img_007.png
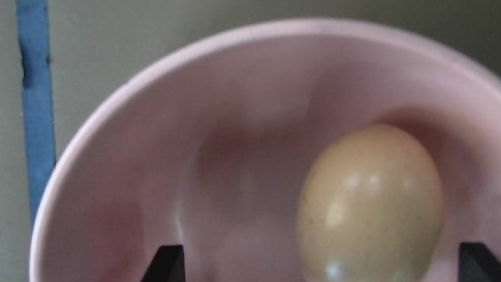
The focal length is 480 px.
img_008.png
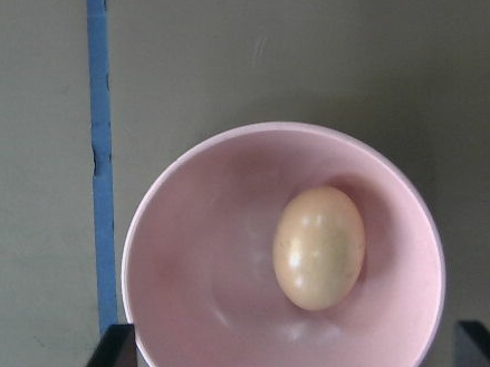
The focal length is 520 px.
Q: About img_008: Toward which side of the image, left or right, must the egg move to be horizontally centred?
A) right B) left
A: B) left
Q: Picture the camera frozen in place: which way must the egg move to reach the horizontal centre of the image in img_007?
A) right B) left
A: B) left
